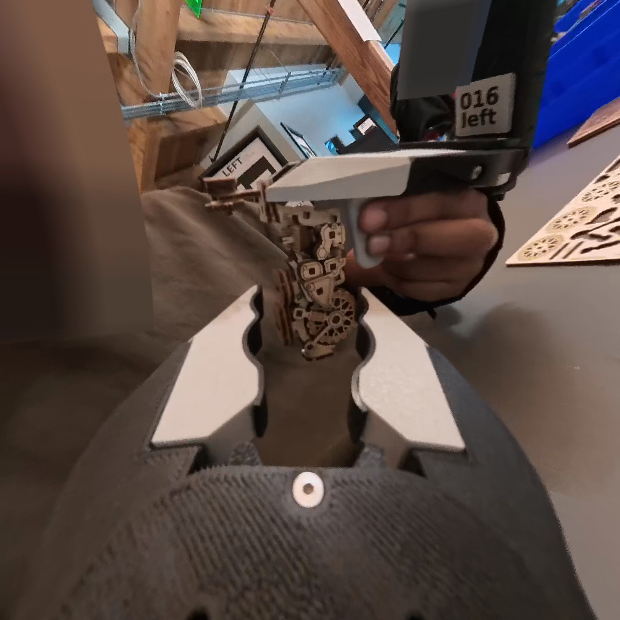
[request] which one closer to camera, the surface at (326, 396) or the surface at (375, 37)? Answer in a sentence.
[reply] The surface at (326, 396) is in front.
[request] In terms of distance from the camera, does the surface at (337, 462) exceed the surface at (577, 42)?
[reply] No.
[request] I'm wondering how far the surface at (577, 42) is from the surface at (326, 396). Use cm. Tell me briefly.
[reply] approx 53.6 centimeters
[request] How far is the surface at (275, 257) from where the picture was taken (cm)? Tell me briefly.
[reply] 30.0 centimeters, roughly.
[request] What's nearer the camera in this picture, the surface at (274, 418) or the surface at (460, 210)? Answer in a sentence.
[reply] It looks like the surface at (460, 210) is nearer.
